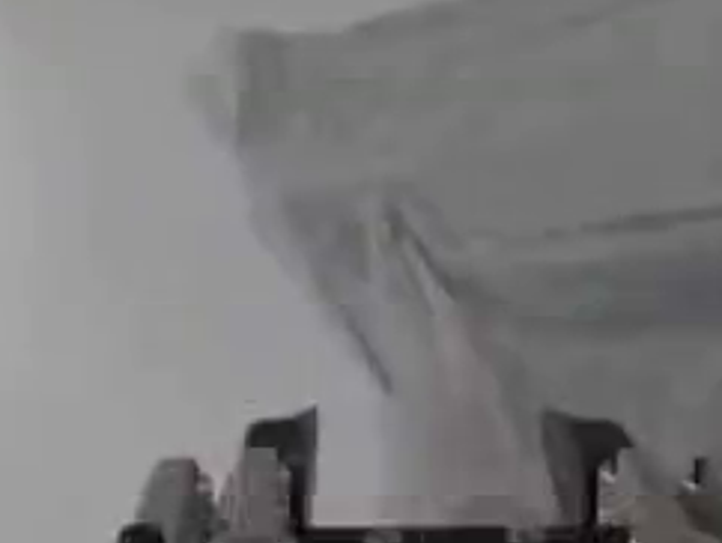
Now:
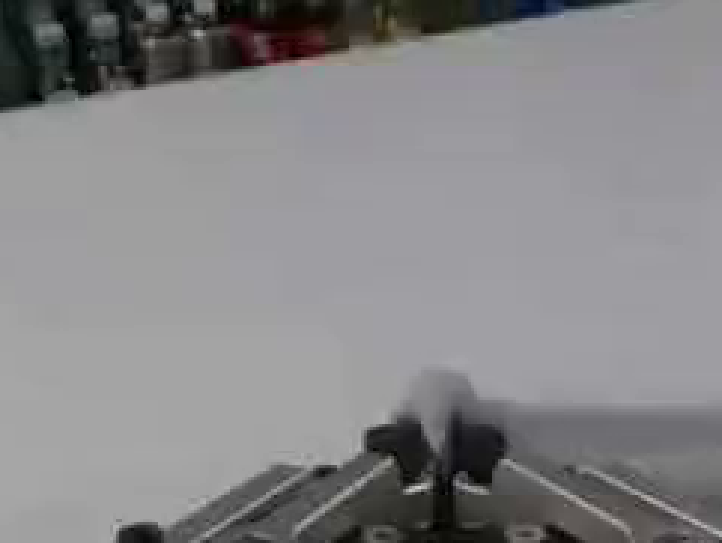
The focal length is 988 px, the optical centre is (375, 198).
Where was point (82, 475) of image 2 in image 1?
[198, 157]
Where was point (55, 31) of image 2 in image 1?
out of view
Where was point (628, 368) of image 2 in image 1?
[638, 80]
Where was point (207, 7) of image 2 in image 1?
out of view
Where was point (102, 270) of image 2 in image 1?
[208, 17]
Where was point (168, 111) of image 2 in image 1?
out of view
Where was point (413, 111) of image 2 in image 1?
out of view
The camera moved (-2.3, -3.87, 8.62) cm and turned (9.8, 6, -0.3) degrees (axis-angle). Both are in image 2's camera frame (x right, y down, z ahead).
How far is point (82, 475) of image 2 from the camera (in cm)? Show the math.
Match in image 1: (198, 157)
Lens distortion: small
With the camera's turn undone = (198, 157) rotated by (-9.8, -6, 0.3) degrees = (87, 327)
Shift in y = 327 - 475 = -148 px
Pixels from centre = 327 - 198 = 129 px
Depth = (focal length * move down - pixels from centre * move ahead) / shift = (988 * (-3.87) - 129 * 8.62) / (-148) = (-3823.56 - 1111.98) / (-148) = -4935.54 / (-148) = 33.3 cm
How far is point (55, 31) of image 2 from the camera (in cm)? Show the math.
Match in image 1: out of view, so can't triangulate
Estimated depth ~ 131.2 cm
